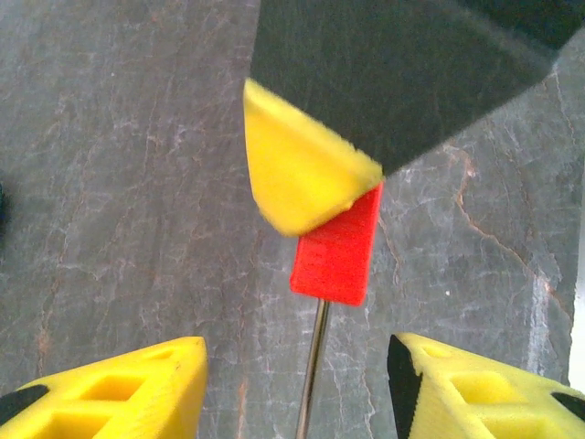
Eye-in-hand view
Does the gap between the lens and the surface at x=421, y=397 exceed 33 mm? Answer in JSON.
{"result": true}
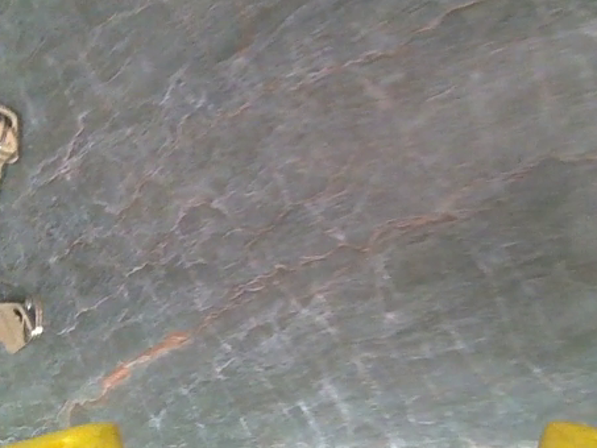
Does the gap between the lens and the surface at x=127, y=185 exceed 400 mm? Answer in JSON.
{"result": false}
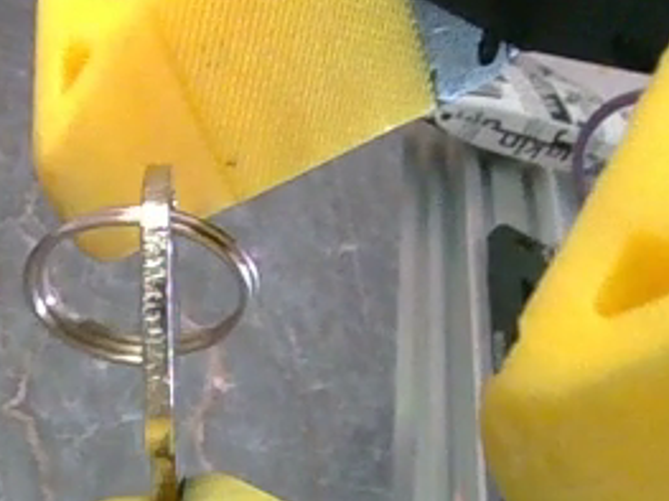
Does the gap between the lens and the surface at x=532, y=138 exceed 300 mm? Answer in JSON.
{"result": true}
